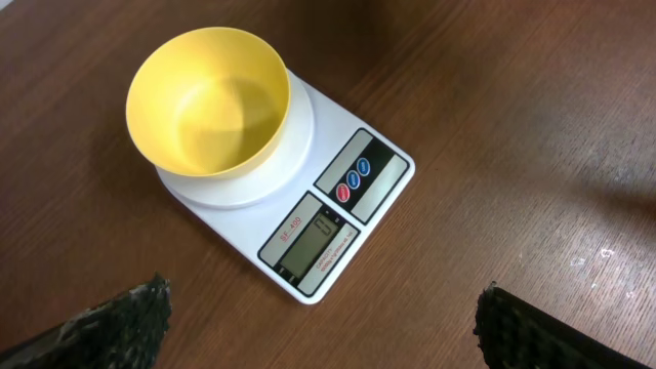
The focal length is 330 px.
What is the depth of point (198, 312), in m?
0.28
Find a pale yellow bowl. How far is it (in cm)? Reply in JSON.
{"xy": [208, 104], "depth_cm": 28.3}
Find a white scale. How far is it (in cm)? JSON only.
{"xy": [297, 213], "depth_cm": 27.5}
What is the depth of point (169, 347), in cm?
26.9
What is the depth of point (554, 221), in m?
0.29
